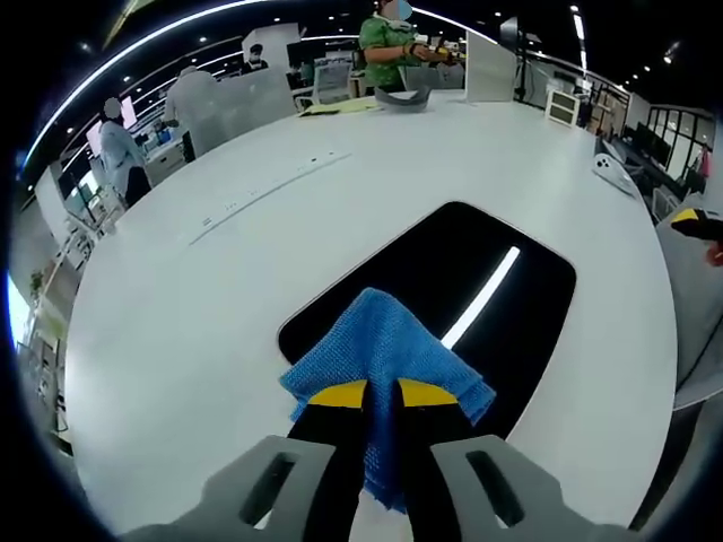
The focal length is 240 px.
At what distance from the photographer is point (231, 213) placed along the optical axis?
282mm

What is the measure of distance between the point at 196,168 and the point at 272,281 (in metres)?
0.63

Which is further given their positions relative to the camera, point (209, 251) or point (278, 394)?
point (209, 251)

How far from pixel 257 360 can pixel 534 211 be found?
32.8 centimetres

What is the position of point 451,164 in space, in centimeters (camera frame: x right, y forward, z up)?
(11.4, 32.2, 17.2)

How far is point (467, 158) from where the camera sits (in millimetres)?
338

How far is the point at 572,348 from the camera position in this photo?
13.3cm

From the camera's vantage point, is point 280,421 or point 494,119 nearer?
point 280,421

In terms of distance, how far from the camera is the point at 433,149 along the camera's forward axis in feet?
1.19

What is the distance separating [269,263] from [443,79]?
5.738ft

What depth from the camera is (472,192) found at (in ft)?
0.88

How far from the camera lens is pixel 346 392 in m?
0.10

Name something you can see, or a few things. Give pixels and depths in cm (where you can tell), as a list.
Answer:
- mirror (486, 281)
- blue cloth (385, 356): 11.9 cm

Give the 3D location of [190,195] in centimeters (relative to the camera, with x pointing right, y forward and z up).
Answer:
(-38.9, 36.6, 17.0)

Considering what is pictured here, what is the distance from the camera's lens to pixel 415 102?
55.7cm

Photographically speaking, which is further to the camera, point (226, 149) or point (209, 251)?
point (226, 149)

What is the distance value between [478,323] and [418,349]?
0.06m

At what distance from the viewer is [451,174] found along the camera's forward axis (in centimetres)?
30.0
